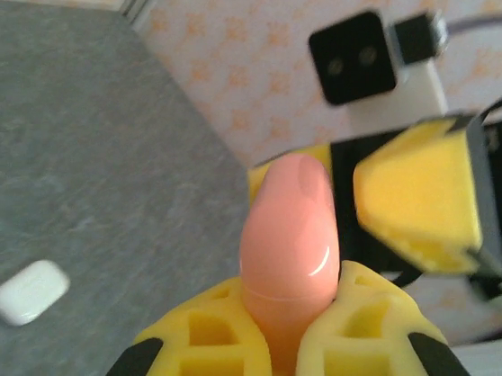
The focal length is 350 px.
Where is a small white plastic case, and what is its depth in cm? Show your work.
Location: (40, 283)
Opposite edges: (17, 274), (45, 309)
Apparent size = √((45 - 17)² + (309 - 274)²) = 45 px
True size ≈ 4.4 cm
Distance from the camera = focal length · true size / apparent size = 350 · 4.4 / 45 = 34.2 cm
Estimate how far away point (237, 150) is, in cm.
80.0
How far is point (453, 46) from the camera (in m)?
0.586
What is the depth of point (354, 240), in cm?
17.4
